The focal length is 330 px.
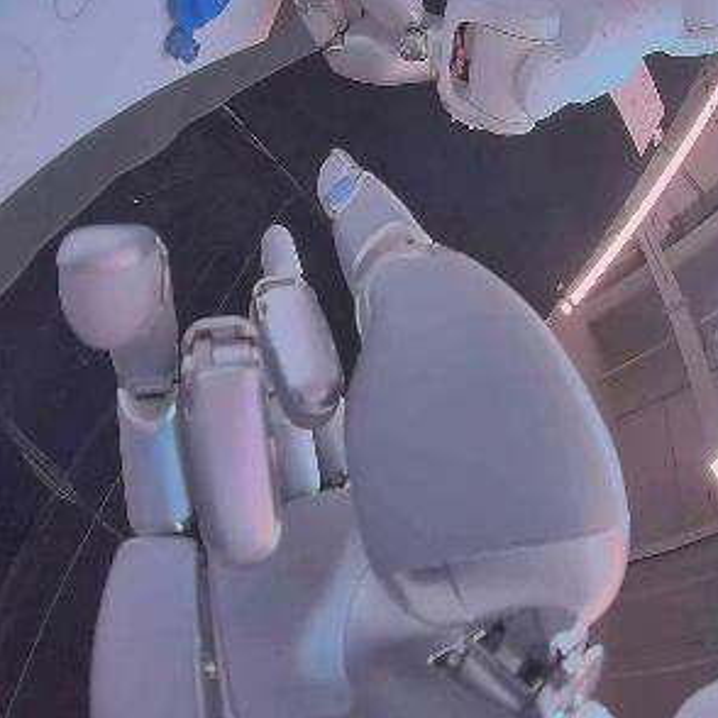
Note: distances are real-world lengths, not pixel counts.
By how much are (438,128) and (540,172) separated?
1.240 ft

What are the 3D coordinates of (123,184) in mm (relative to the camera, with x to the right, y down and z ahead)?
(-564, -303, 612)

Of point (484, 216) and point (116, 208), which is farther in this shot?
point (484, 216)

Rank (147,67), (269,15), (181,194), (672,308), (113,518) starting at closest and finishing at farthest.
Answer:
(147,67) < (269,15) < (113,518) < (181,194) < (672,308)

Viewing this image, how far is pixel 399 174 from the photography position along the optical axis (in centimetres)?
95.5

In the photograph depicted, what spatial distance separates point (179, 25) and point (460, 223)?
0.992 metres

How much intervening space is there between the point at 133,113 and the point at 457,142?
944 mm

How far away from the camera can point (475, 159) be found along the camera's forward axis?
3.007ft

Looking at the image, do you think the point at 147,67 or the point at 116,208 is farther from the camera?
the point at 116,208

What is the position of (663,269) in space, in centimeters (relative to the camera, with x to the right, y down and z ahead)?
(232.9, -44.4, 181.1)

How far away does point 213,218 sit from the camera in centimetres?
77.8

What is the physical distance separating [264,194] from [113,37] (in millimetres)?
822

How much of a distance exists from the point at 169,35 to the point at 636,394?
3071 millimetres

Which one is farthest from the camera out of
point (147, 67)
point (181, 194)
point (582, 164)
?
point (582, 164)

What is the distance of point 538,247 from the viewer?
3.385 feet

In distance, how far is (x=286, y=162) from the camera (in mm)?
945

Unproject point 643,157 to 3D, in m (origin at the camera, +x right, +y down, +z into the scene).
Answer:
(1.065, -0.556, 0.833)

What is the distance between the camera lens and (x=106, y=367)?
0.573 meters

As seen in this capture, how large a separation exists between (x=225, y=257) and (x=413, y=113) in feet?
2.128

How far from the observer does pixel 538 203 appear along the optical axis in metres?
0.962

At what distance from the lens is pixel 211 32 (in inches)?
8.26

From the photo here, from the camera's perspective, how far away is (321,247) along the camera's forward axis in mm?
1007

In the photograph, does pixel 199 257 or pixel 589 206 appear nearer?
pixel 199 257
